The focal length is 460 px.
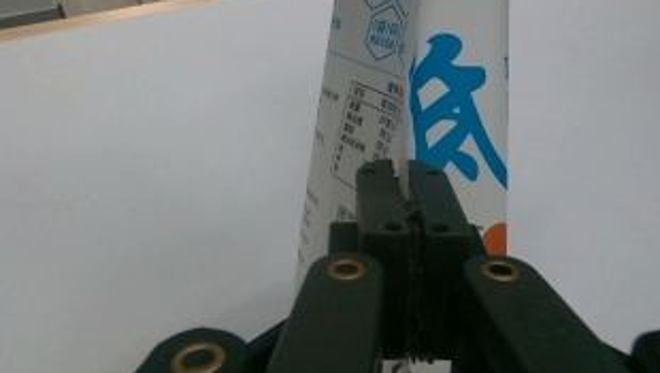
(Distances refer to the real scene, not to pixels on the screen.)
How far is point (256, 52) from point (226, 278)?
170 mm

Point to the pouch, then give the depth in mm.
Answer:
[448,84], 116 mm

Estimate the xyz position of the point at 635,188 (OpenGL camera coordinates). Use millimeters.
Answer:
(167, -1, -239)

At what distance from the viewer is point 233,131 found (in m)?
0.256

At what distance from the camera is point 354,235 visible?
0.096m

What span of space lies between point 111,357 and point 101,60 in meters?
0.195

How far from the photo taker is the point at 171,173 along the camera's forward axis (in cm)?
23.3

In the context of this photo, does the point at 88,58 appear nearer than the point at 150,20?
Yes

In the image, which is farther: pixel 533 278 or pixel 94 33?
pixel 94 33

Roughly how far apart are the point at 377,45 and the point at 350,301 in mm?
68

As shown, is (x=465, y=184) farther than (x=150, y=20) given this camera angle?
No

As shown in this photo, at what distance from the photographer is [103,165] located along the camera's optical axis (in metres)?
0.235

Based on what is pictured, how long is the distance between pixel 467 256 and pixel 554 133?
21.8 centimetres

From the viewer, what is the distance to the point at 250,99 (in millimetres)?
276

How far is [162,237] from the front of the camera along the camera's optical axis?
0.206 meters

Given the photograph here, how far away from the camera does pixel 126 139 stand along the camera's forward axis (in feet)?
0.815

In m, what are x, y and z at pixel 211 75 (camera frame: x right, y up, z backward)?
(-0.071, 0.067, -0.290)

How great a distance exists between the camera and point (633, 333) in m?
0.181
